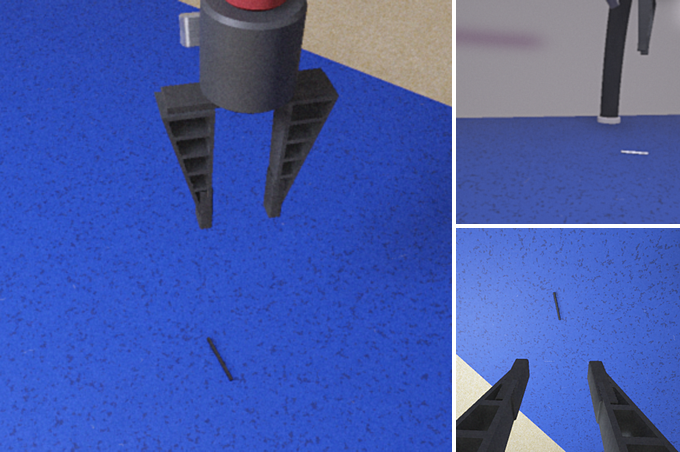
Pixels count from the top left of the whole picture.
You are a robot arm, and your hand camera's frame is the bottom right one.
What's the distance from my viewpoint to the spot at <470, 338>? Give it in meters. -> 0.361m
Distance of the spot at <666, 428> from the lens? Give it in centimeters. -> 46.9cm
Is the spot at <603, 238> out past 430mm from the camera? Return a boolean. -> False
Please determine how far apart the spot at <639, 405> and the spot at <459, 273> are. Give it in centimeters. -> 51.4cm
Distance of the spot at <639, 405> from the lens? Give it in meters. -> 0.437m
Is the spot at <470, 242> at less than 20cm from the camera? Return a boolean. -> False
